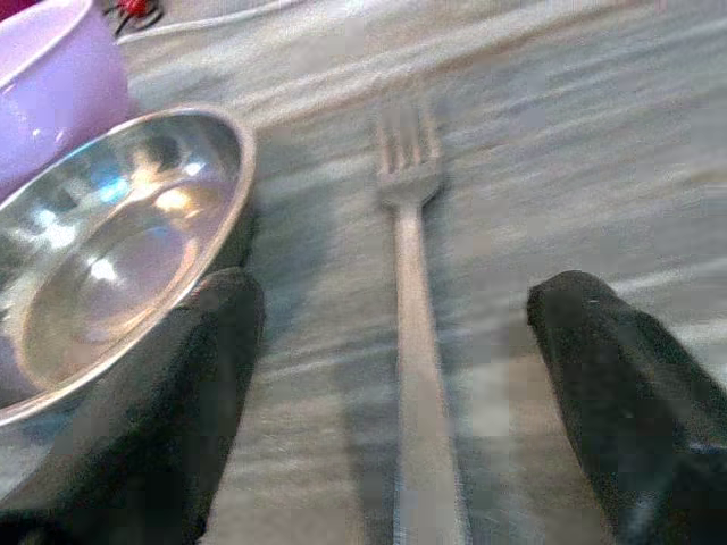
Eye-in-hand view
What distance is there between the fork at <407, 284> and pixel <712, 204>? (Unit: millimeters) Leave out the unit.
76
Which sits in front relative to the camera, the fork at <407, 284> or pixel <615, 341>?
pixel <615, 341>
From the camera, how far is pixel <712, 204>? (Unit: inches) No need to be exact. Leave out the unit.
4
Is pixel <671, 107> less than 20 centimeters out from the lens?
Yes.
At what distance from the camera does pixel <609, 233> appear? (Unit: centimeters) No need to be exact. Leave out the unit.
12
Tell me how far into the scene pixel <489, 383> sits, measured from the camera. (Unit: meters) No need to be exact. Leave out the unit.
0.10
